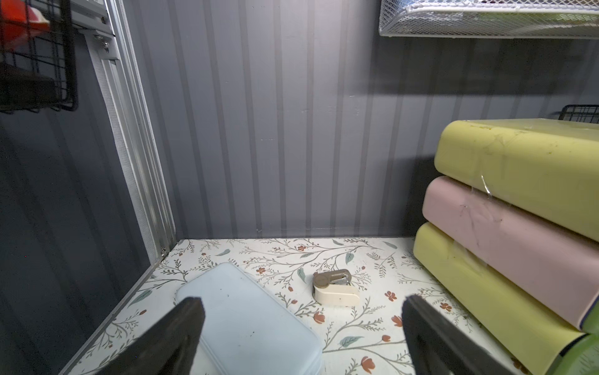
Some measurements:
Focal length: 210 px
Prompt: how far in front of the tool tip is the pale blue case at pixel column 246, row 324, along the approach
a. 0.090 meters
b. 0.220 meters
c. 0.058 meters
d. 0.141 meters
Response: a

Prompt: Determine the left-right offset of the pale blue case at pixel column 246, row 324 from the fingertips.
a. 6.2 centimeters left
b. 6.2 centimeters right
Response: a

